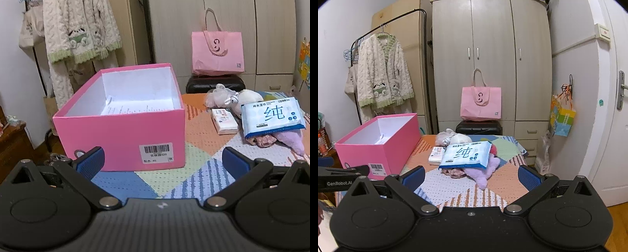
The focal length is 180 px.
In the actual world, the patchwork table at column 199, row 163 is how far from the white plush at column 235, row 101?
174 mm
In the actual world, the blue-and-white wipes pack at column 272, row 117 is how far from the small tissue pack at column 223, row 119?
109 mm
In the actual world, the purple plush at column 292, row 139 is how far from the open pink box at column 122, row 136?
307 mm
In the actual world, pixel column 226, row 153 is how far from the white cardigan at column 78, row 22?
1024 mm
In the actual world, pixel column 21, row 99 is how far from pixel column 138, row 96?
1183 mm
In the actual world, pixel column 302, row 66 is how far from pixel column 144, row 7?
1155 mm
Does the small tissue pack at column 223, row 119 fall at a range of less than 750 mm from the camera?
Yes
